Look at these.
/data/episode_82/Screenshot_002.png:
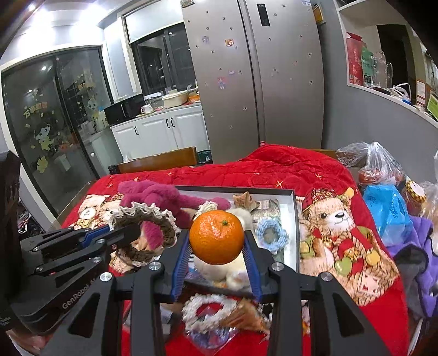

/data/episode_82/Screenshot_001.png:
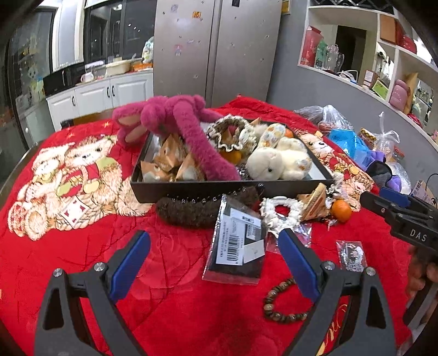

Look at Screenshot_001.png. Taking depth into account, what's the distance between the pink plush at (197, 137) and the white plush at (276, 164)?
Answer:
4.4 inches
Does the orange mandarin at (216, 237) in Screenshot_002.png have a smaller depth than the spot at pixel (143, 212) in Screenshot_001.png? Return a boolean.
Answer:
true
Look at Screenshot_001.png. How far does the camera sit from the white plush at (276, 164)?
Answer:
8.6 inches
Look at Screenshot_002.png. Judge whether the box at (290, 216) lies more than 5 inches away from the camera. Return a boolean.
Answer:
true
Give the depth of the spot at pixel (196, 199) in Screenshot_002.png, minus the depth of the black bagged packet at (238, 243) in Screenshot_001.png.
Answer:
5.9 inches
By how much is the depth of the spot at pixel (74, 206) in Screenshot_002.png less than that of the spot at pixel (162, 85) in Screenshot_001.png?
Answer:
19.9 inches
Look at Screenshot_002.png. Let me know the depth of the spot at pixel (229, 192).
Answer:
14.2 inches
